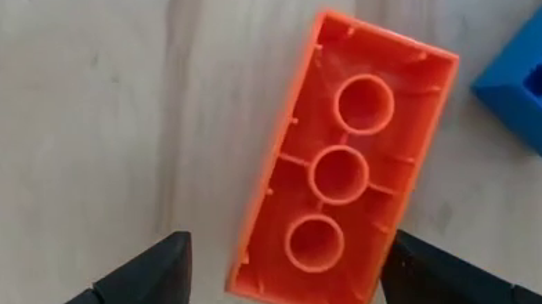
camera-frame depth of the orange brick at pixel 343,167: 10 cm
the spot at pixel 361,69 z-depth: 10 cm
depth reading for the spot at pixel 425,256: 9 cm
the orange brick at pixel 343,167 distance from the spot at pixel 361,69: 2 cm
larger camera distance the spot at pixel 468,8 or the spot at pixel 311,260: The spot at pixel 468,8
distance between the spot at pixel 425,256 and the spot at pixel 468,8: 7 cm
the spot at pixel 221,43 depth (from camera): 11 cm
